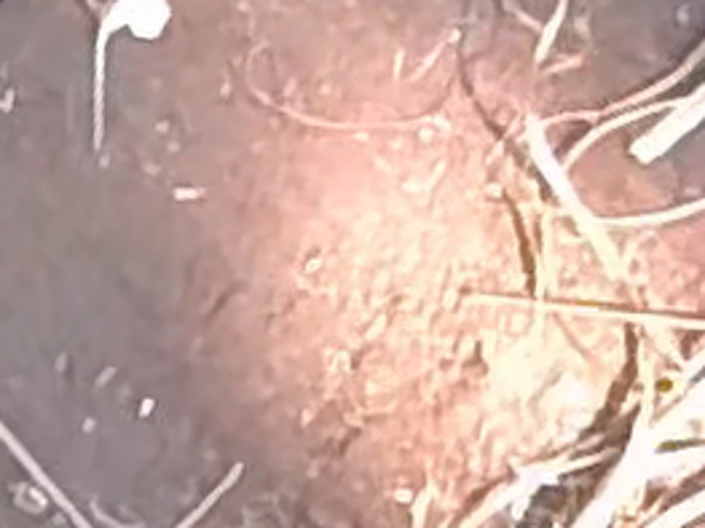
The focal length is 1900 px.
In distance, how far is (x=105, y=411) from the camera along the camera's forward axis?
77.4cm

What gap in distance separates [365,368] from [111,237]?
12.6 centimetres

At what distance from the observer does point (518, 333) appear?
793 mm

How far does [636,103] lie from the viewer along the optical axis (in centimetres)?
84.8

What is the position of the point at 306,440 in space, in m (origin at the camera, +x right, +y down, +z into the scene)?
(-0.018, 0.071, 0.763)

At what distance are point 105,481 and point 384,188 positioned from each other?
7.09 inches

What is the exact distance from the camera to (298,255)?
812 mm

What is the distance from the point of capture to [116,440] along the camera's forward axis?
2.516ft

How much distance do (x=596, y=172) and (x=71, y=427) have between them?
0.830 ft

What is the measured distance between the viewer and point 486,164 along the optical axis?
0.838 m

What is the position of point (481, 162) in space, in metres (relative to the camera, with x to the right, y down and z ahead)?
(0.057, -0.045, 0.838)

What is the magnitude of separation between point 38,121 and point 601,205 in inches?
9.87

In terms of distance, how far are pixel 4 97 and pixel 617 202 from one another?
0.905 feet

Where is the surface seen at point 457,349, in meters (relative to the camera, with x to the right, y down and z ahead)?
(0.043, 0.036, 0.790)

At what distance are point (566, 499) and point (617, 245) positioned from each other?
125 millimetres

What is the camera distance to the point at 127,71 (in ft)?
2.817

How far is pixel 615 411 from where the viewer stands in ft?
2.519

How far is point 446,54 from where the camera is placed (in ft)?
2.838
